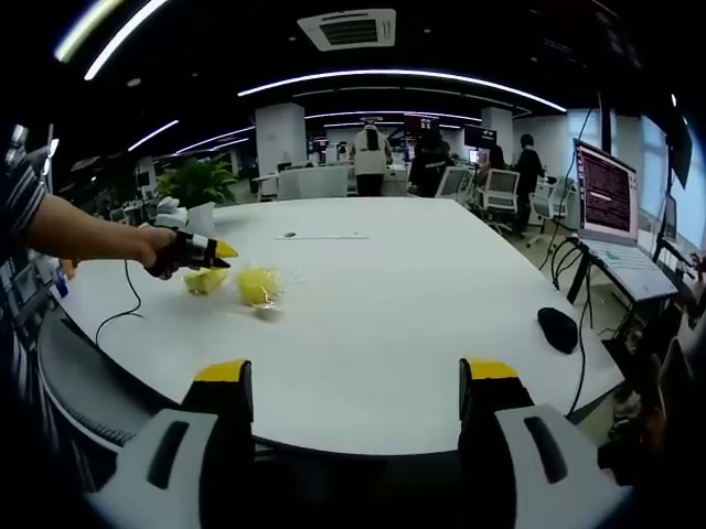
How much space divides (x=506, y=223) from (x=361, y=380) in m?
3.168

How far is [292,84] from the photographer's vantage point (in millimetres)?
3562

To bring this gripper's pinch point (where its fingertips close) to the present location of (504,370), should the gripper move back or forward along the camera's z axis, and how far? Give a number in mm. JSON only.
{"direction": "back", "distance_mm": 46}

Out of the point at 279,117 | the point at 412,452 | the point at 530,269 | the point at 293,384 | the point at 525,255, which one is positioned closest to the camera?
the point at 412,452

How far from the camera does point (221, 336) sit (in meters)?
0.315

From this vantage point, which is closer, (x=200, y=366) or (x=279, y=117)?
(x=200, y=366)

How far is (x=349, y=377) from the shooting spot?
25.6 centimetres

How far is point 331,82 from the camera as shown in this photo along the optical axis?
364.7 centimetres

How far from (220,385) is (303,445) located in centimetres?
16.5

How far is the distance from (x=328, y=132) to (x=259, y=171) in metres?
1.840

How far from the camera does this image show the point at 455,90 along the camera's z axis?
11.664ft

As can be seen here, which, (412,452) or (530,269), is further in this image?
(530,269)

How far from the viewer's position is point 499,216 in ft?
8.595

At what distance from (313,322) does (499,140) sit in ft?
18.903

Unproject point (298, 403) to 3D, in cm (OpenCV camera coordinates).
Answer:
(-6.4, 16.1, 22.1)

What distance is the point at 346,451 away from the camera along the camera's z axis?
169mm

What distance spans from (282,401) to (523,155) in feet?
10.850

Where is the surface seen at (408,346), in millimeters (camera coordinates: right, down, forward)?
(73, 117, 296)

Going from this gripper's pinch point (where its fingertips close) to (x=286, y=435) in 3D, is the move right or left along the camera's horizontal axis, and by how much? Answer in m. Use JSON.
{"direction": "left", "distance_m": 0.083}

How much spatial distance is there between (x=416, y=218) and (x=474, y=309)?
517 millimetres

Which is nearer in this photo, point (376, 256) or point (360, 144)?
point (376, 256)

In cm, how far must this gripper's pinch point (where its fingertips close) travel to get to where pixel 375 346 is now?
18.5

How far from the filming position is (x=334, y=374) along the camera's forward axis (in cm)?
26.1

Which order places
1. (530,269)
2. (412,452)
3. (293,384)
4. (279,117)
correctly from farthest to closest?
(279,117), (530,269), (293,384), (412,452)

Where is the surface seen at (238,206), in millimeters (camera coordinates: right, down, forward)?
(-690, -323, 1232)

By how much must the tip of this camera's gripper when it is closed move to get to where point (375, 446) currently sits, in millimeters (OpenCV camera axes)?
(9, 126, 45)

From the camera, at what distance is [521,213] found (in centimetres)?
246.6
